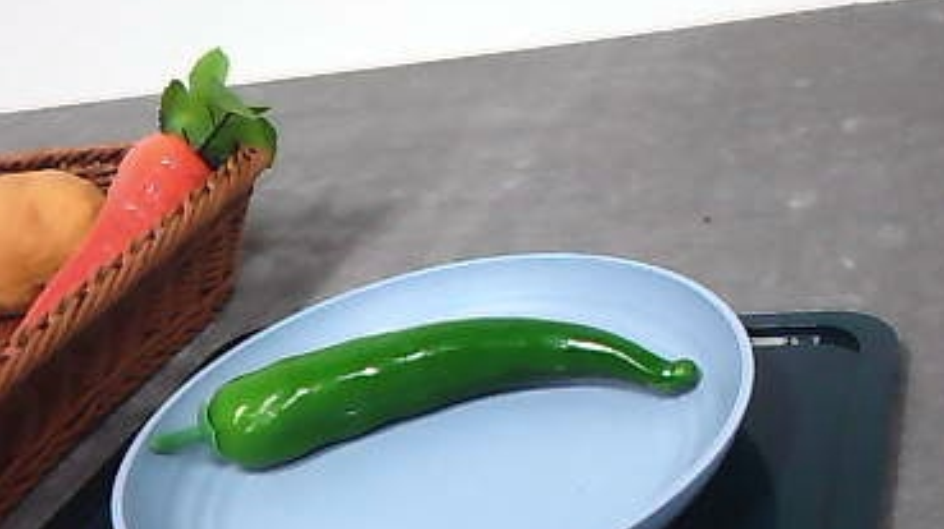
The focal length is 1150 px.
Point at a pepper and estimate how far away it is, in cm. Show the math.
Location: (328, 394)
Opposite edges: (194, 423), (635, 343)
Size in pixels = √((635 - 194)² + (423 - 343)²) = 448 px
Real size ≈ 14.7 cm
Depth = focal length · real size / size in pixels = 1150 · 14.7 / 448 = 37.7 cm
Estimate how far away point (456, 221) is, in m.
0.552
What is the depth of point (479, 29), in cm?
76.9
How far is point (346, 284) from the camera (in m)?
0.518
